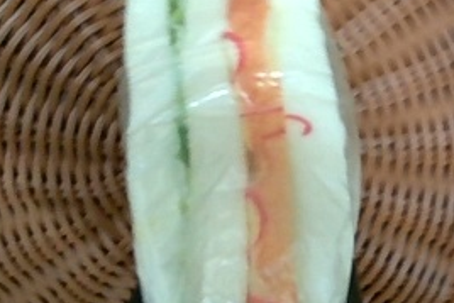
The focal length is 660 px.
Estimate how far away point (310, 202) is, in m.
0.131
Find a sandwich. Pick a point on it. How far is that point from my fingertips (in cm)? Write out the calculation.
Where the fingertips would meet: at (255, 292), depth ≈ 16.3 cm
Sandwich: at (239, 225), depth ≈ 12.9 cm
Forward = object depth - fingertip depth = 12.9 - 16.3 = -3.4 cm
Right of the fingertips ≈ -0.1 cm
Down from the fingertips ≈ -2.4 cm
Straight-line distance = √(forward² + right² + down²) = √((-3.4)² + (-0.1)² + (-2.4)²) = 4.2 cm
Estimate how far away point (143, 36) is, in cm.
14.3
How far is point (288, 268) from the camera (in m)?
0.128
